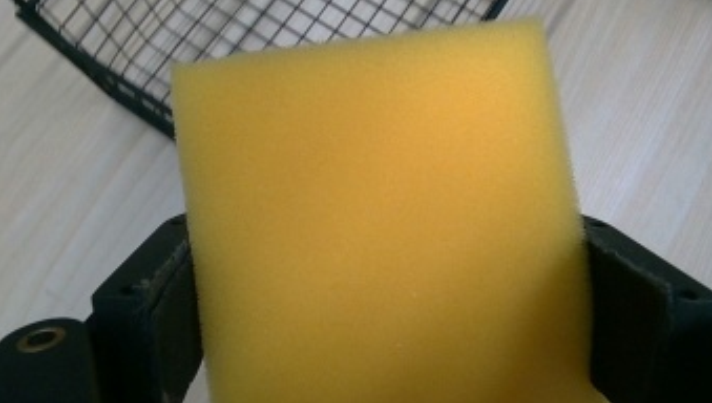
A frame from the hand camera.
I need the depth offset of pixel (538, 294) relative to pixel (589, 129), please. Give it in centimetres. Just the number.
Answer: -17.4
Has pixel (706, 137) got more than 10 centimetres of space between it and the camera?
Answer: yes
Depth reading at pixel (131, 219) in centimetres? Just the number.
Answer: 22.6
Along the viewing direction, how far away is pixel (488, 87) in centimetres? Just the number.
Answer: 7.8
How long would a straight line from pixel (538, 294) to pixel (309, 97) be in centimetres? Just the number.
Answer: 5.1
